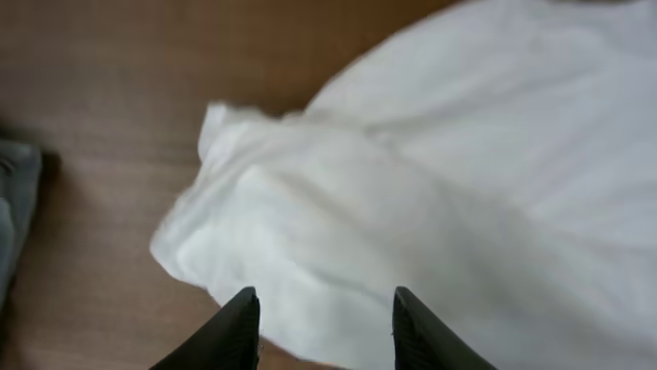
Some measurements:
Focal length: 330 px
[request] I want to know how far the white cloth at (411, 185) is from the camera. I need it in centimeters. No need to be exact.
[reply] Depth: 19 centimeters.
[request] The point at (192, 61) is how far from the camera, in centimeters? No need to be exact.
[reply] Somewhere near 19 centimeters.
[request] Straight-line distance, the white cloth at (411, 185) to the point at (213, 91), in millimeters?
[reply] 127 millimeters or so.
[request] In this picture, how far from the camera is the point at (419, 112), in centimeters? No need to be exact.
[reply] 20 centimeters, roughly.
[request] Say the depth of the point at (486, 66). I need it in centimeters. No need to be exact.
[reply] It's 21 centimeters away.
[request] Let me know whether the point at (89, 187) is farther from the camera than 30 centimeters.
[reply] No
